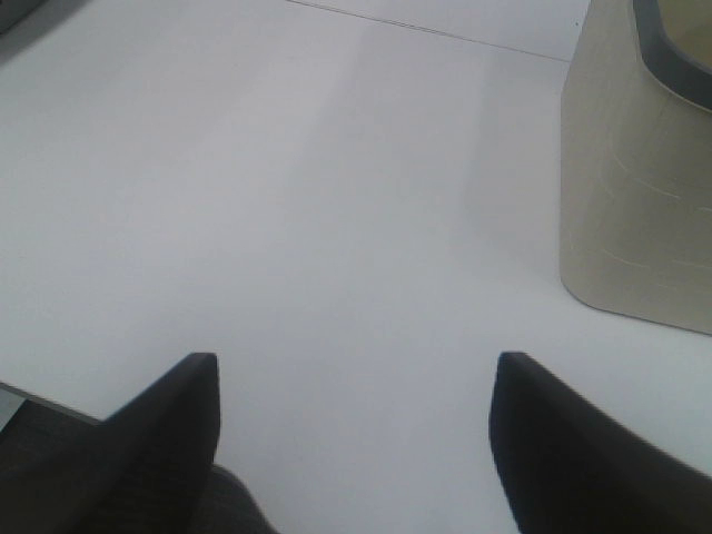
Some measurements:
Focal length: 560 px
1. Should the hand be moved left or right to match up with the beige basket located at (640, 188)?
I'd say right.
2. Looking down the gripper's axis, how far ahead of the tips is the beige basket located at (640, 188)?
Around 8.8 in forward.
